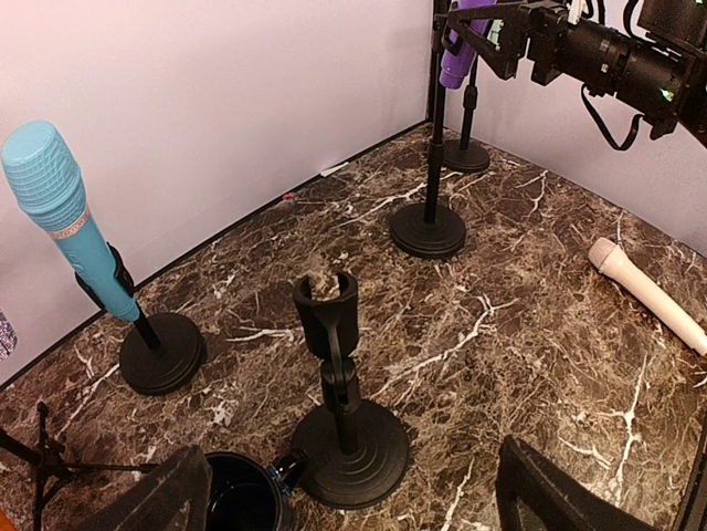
The dark blue mug sits on which side of the fingers, left or right?
Options: right | left
left
What's the distance from the claw tips to the stand near (355,441)?
Options: 226 mm | 491 mm | 1067 mm
226 mm
In the approach direction, what's the distance between the fingertips and the dark blue mug?
Options: 59 mm | 116 mm
116 mm
need the TCP aimed at the dark blue mug, camera frame up or down?
Options: up | down
down
